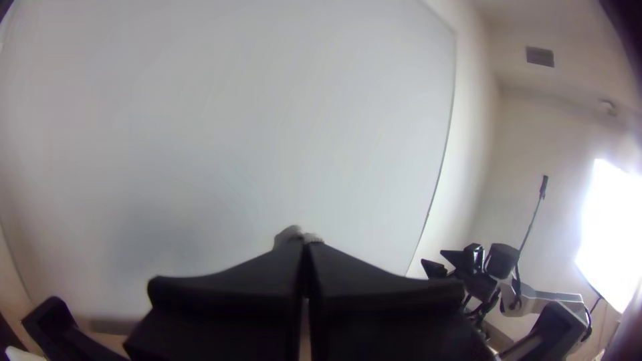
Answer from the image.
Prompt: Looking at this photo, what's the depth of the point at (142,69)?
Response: about 38.5 centimetres

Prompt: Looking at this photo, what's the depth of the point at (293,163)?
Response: about 63.7 centimetres

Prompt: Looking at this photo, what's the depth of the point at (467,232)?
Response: about 152.3 centimetres

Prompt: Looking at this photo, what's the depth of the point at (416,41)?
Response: about 72.4 centimetres

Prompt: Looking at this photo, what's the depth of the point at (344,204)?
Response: about 76.9 centimetres

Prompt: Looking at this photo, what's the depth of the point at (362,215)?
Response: about 82.7 centimetres

